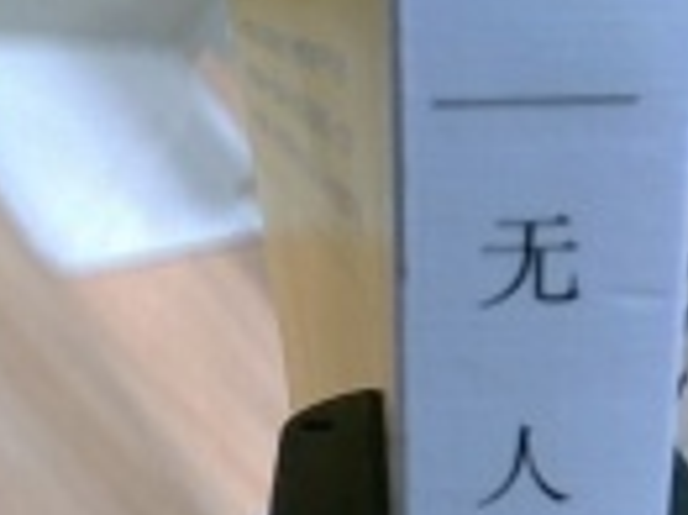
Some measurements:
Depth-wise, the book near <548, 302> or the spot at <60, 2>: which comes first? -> The book near <548, 302> sits closer.
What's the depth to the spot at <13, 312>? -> Somewhere near 29.3 centimetres.
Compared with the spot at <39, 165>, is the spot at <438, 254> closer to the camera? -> Yes.
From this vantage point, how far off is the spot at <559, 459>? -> Looks like 6.3 centimetres.
